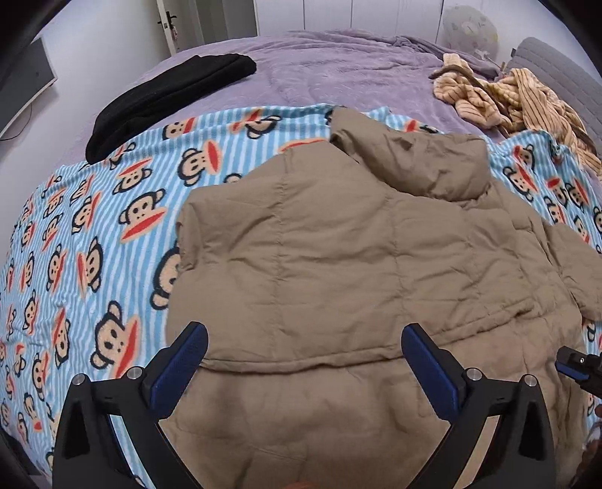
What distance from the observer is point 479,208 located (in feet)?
0.78

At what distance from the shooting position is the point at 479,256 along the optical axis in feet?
0.64

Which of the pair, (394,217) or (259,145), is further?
(259,145)

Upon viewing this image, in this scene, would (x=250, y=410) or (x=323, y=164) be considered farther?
(x=323, y=164)

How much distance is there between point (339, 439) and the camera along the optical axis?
125 mm

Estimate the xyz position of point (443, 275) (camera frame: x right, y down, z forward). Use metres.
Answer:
(0.120, 0.016, 0.173)

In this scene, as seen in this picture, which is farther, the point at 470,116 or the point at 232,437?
the point at 470,116

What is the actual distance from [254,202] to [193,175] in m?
0.15

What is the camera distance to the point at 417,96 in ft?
1.42

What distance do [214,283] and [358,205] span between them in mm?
139

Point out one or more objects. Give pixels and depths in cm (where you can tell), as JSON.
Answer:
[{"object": "purple bedspread", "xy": [338, 64], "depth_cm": 48.9}, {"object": "tan puffer jacket", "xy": [338, 255], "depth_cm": 18.1}, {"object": "black folded garment", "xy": [169, 93], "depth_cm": 36.0}, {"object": "monkey-print striped blanket", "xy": [93, 233]}]

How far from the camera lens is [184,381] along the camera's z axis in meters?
0.08

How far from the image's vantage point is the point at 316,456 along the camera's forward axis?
0.12m

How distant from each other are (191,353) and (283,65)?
666 mm

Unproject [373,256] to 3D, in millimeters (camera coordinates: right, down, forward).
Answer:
(57, 0, 181)

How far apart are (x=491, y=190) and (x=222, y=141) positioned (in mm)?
399

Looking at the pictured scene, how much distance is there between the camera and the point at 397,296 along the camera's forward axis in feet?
0.55

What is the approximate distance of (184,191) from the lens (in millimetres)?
264
